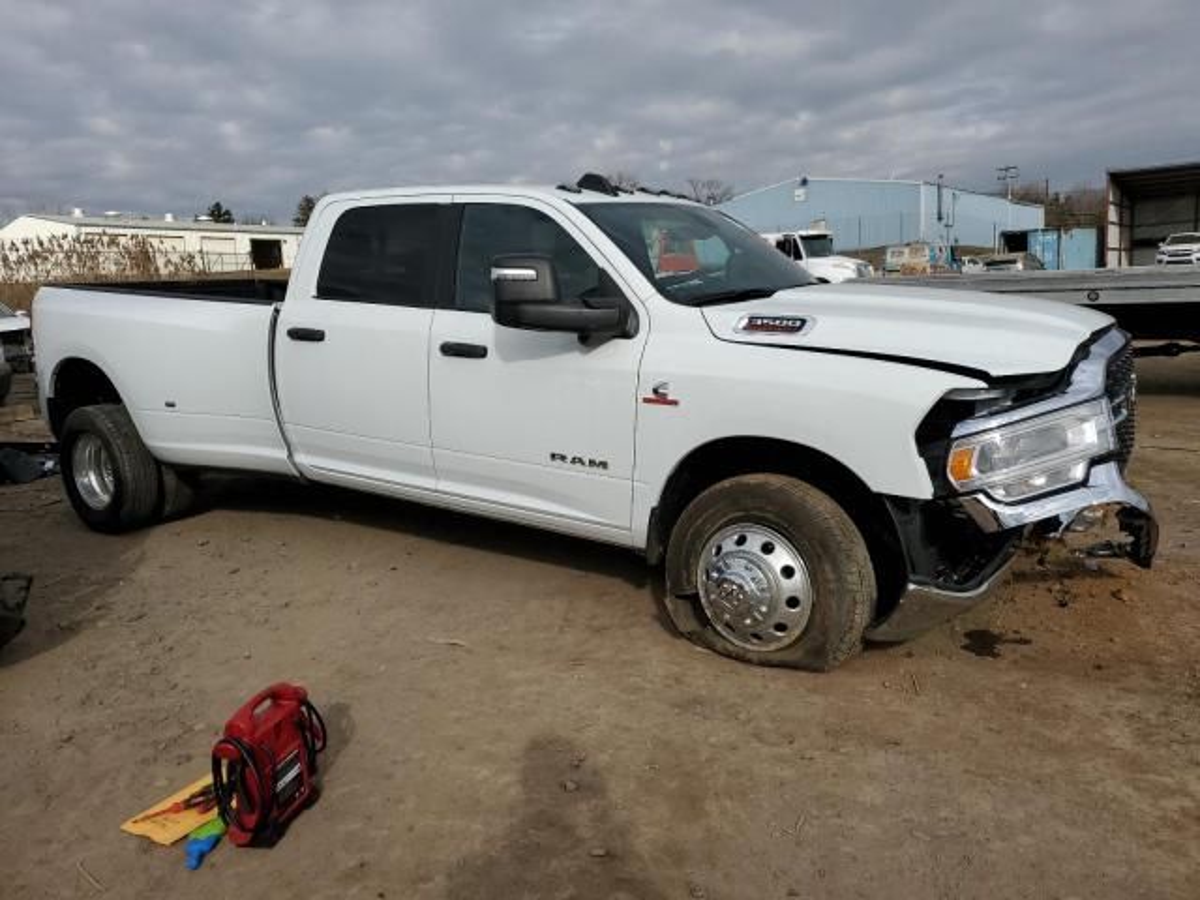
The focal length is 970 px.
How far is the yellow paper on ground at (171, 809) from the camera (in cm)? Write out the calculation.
Edges: (121, 830), (211, 777)
True size ≈ 31.3 cm
Size in the image = sqrt((211 - 121)^2 + (830 - 777)^2) = 104 px
Depth = focal length * true size / size in the image = 970 * 31.3 / 104 = 291.9 cm
